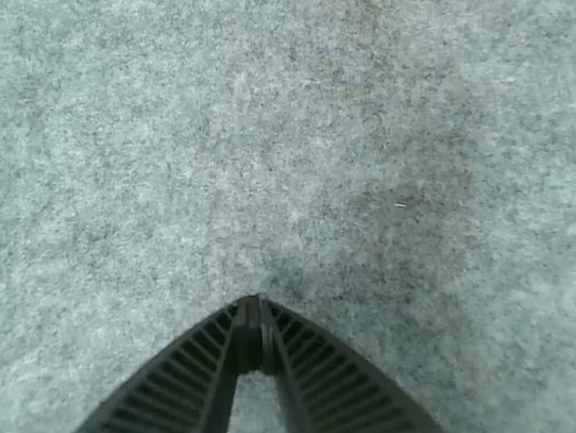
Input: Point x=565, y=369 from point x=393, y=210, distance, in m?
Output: about 0.074 m
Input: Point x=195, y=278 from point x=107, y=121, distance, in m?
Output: about 0.069 m
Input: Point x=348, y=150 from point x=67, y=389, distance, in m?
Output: about 0.123 m
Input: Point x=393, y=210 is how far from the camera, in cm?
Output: about 16.8 cm
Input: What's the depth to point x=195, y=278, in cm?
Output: about 16.1 cm
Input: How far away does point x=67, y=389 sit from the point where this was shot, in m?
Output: about 0.150 m
